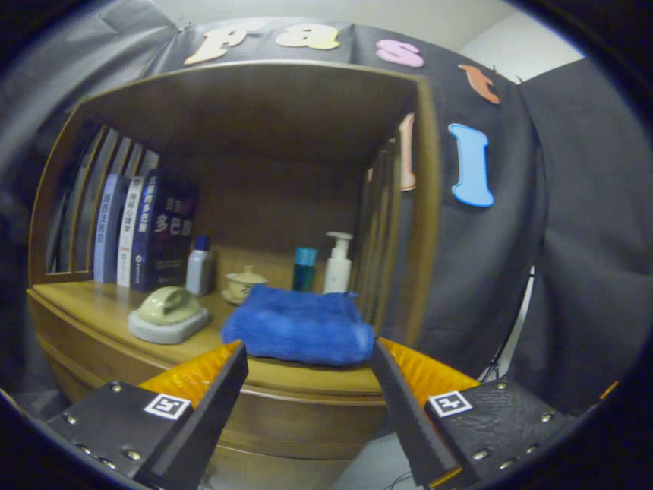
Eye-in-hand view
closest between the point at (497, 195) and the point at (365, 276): the point at (365, 276)
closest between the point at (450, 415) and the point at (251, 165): the point at (450, 415)
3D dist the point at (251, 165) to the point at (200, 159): 0.143 metres
